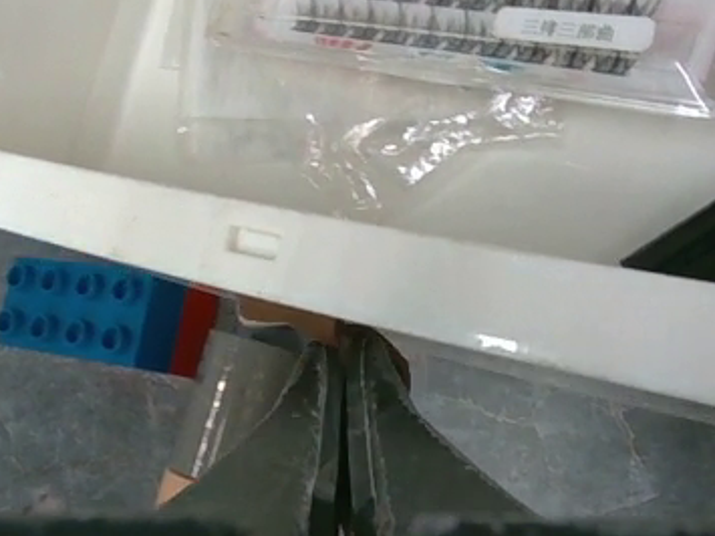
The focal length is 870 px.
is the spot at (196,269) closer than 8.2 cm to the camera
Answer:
No
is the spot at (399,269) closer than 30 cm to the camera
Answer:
Yes
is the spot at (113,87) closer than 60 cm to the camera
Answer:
Yes
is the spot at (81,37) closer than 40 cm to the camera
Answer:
Yes
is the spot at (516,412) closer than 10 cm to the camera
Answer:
No
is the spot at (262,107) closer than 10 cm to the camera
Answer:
No
